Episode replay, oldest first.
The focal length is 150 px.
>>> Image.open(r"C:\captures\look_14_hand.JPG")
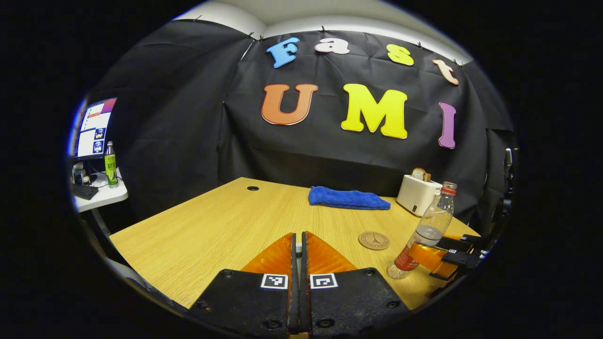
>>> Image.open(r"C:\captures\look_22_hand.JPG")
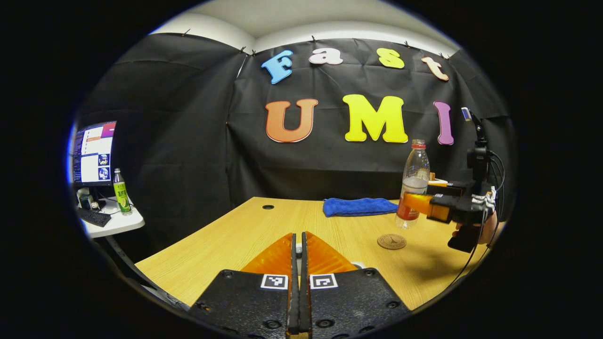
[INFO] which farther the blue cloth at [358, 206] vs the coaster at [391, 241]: the blue cloth
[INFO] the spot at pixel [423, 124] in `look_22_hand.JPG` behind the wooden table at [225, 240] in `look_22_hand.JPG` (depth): 242 millimeters
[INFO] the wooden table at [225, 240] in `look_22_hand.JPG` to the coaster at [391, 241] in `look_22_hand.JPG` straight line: 453 millimeters
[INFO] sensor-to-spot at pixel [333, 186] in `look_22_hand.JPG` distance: 723 millimeters
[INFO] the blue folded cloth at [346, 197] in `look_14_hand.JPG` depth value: 562 millimeters
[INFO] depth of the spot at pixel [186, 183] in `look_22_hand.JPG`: 619 millimeters
